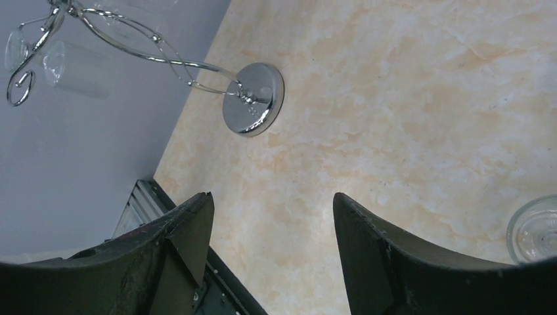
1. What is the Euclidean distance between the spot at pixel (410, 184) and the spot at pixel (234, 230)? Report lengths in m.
0.314 m.
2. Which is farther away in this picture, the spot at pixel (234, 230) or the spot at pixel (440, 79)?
The spot at pixel (234, 230).
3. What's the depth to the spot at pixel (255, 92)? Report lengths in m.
0.538 m.
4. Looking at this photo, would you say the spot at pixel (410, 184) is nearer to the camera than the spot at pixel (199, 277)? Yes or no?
No.
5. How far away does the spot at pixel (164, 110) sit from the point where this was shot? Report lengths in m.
0.757 m.
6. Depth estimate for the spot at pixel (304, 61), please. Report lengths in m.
0.502 m.
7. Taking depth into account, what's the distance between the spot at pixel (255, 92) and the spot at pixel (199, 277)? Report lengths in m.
0.453 m.
